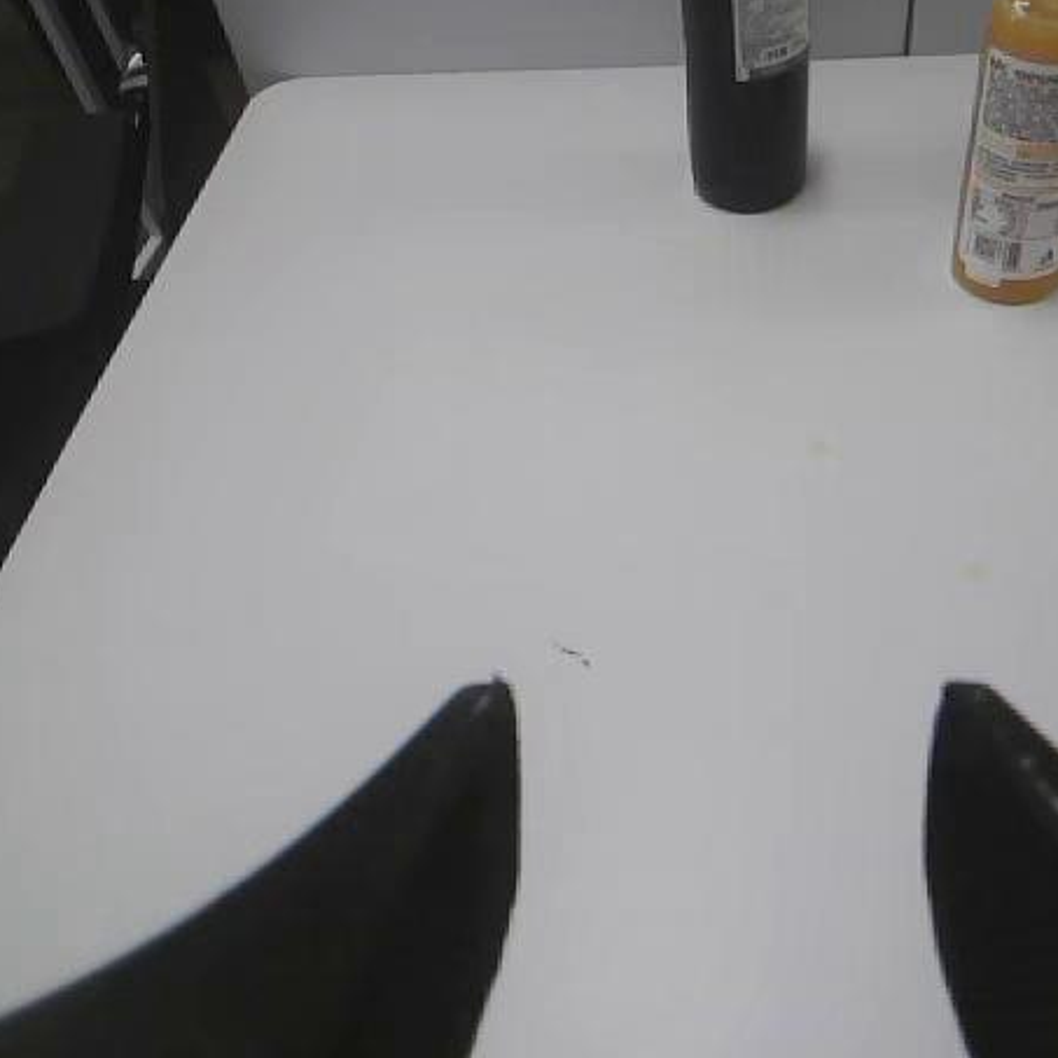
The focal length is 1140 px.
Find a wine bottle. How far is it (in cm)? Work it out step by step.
Position in the image: (746, 66)
Edge pixels: (687, 74), (806, 74)
Size in the image = 806 - 687 = 119 px
Physical size ≈ 5.5 cm
Distance from the camera = focal length * physical size / size in the image = 1140 * 5.5 / 119 = 52.7 cm
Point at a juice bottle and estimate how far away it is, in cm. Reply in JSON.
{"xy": [1038, 134], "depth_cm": 44.7}
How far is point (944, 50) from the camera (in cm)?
66.3
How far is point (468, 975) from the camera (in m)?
0.100
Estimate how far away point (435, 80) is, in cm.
66.4
